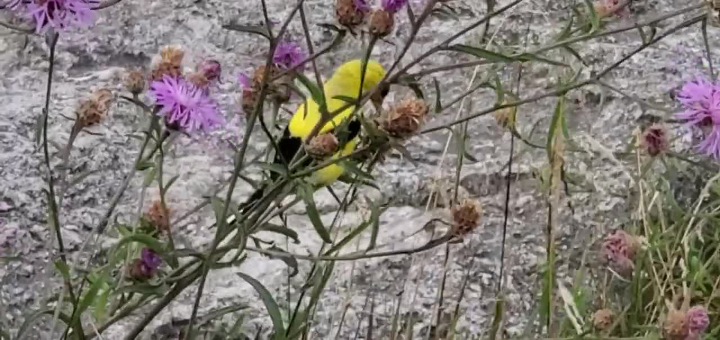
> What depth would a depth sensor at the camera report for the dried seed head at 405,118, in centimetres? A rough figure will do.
84
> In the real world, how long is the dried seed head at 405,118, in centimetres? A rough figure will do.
3
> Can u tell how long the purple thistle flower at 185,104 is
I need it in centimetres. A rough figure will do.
5
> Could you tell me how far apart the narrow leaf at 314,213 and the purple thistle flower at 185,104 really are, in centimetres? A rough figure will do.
11
